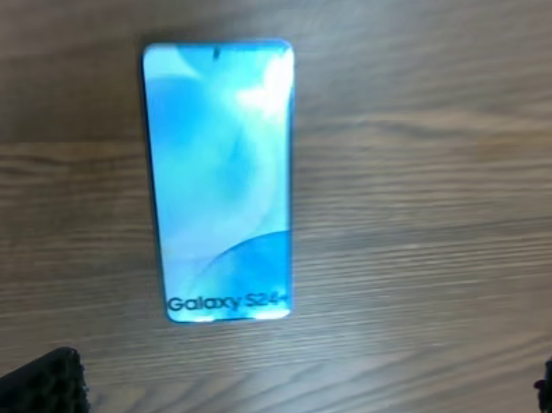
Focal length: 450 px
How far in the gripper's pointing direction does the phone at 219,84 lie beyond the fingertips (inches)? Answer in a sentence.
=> For the fingertips to be even with the phone at 219,84, the arm must advance 6.3 inches.
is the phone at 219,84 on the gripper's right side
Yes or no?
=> no
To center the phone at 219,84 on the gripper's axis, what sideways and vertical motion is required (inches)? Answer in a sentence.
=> It's 1.6 inches to the left and 1.2 inches up in the gripper's frame.
